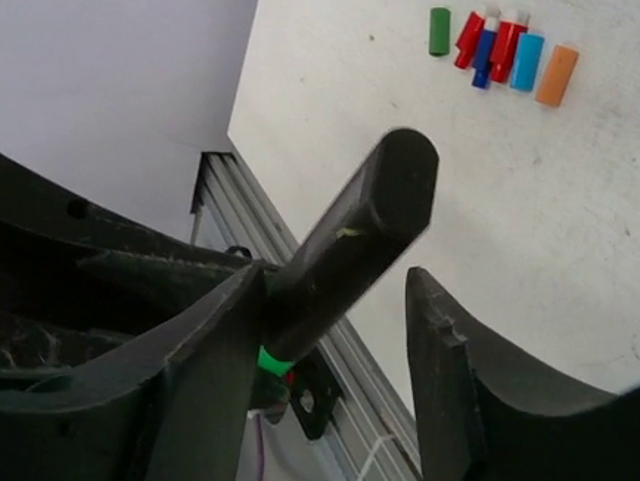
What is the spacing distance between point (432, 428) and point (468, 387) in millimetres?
20

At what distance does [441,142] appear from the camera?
0.382 metres

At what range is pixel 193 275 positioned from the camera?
18.5 cm

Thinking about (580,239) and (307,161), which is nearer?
(580,239)

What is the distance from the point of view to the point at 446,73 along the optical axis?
377mm

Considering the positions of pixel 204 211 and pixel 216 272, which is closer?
pixel 216 272

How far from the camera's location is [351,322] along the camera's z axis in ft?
1.584

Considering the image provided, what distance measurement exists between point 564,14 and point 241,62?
511 mm

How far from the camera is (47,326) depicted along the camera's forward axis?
0.574 ft

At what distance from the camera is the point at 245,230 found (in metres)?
0.688

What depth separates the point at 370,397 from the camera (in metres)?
0.465

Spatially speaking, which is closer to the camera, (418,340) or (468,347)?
(468,347)

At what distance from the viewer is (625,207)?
0.266m

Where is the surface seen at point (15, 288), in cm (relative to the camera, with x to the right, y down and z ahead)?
(-10.1, 1.6, 20.0)

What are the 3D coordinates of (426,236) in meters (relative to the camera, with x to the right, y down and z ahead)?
(0.074, -0.003, 0.397)

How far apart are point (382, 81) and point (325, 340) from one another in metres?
0.232

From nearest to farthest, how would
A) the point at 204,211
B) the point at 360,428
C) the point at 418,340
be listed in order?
the point at 418,340 < the point at 360,428 < the point at 204,211

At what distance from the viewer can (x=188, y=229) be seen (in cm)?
85.0

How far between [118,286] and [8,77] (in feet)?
1.797

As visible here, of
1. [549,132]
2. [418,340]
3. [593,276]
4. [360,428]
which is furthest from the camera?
[360,428]

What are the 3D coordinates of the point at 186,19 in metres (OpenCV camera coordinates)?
(-0.157, -0.260, 0.679)

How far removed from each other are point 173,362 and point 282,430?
1.773ft

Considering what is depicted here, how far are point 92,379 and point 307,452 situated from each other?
51.0 centimetres
